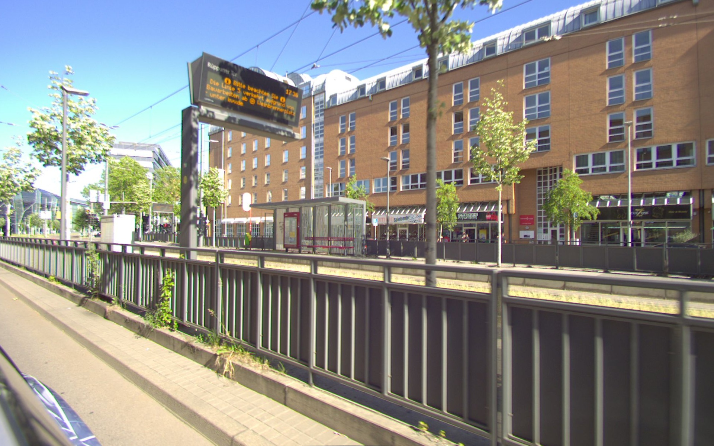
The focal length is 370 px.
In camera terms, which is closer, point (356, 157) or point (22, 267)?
point (22, 267)

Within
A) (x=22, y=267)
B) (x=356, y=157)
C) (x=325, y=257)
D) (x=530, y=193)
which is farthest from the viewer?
(x=356, y=157)

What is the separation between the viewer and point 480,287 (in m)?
10.0

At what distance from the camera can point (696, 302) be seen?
310 inches

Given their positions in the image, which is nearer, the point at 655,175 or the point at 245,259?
the point at 245,259

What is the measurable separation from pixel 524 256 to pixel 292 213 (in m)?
12.7

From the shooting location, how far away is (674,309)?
7135 mm

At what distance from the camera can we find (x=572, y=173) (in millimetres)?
23958

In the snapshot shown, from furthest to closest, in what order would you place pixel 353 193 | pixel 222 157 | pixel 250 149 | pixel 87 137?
pixel 222 157 > pixel 250 149 > pixel 353 193 > pixel 87 137

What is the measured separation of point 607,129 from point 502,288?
2566 cm

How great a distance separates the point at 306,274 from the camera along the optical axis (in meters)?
13.2

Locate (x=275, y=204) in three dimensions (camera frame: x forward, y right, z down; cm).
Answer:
(5528, -1127, -248)

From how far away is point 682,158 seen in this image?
25.3 meters

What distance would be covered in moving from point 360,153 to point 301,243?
25.0 m

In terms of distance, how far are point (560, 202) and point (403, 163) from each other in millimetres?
20778

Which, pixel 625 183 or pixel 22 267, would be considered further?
pixel 625 183

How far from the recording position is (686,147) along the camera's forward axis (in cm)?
2807

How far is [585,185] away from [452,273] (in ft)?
76.2

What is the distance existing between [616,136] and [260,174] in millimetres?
45580

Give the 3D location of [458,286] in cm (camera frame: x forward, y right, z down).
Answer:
(1026, 296, 174)

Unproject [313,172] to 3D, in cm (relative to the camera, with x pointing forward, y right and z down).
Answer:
(5007, -515, -643)

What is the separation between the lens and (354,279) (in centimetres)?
1216

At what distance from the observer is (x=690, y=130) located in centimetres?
2496
